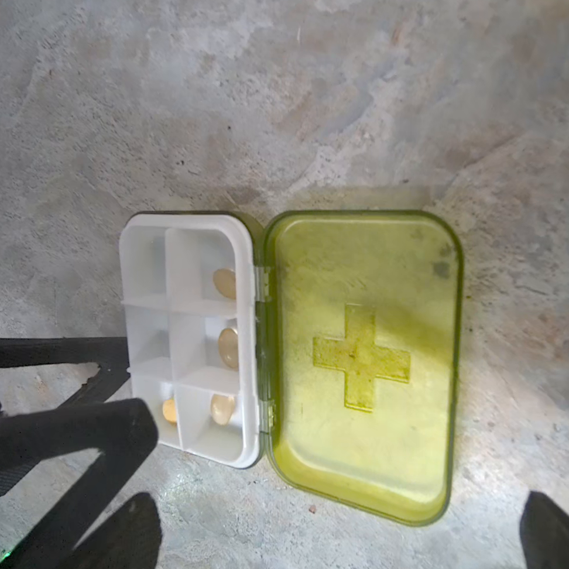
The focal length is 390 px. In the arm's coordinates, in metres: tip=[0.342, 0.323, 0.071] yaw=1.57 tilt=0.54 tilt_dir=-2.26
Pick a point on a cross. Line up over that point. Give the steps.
Cross: pixel (352, 355)
Spot straight below the gripper: (398, 415)
Offset right in the image ≈ -0.018 m
Offset up in the image ≈ 0.019 m
Image right, in the arm's axes = (cos(yaw), sin(yaw)) = (cos(1.57), sin(1.57)) = (0.001, 1.000)
Image up, in the arm's axes = (-sin(yaw), cos(yaw)) = (-1.000, 0.001)
Move = offset right × image right + offset up × image up = -0.018 × (0.001, 1.000) + 0.019 × (-1.000, 0.001) = (-0.019, -0.018) m
New position = tip + move = (0.342, 0.323) + (-0.019, -0.018) = (0.323, 0.305) m
Distance to move = √((-0.019)² + (-0.018)²) = 0.026 m
Lined up before the move (within 0.02 m)? 0.026 ≥ 0.02, so no
